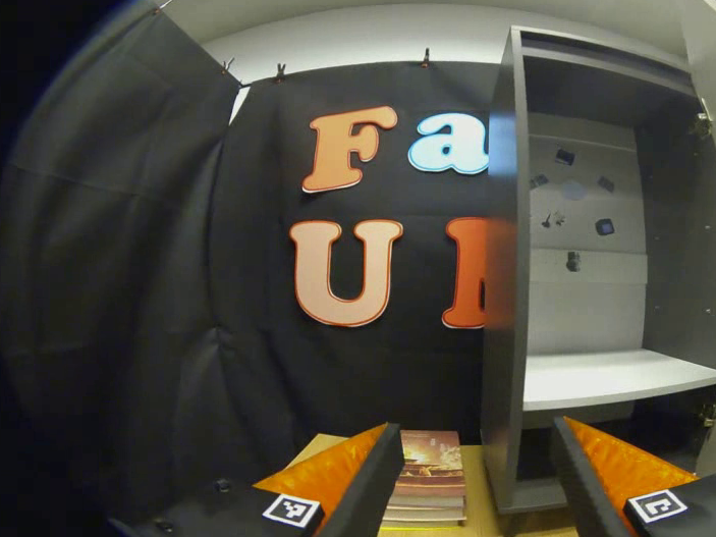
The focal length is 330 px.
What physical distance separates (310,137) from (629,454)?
41.44 inches

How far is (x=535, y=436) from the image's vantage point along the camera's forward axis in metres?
0.518

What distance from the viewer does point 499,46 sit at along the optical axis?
2.729 ft

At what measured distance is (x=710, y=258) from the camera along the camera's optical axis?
0.295m

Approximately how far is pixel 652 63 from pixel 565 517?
0.964 m

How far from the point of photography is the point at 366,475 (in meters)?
0.103

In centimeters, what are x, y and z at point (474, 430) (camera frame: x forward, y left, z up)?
(73.7, -27.2, -48.9)

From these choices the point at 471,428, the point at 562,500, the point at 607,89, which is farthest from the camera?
the point at 471,428

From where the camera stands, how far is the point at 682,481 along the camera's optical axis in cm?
4.3

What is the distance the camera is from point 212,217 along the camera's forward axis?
0.989 meters

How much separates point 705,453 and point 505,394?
385mm

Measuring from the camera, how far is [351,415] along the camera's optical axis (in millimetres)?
829

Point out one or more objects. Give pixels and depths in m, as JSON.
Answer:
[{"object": "cabinet", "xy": [586, 315], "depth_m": 0.544}, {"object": "bare shelf", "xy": [616, 378], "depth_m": 0.344}]

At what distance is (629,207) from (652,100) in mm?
291

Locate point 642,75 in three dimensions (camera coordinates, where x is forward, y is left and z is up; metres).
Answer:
(0.298, -0.413, 0.387)

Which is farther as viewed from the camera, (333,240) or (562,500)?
(333,240)

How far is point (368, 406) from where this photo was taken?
32.10 inches

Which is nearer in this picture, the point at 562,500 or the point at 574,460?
the point at 574,460
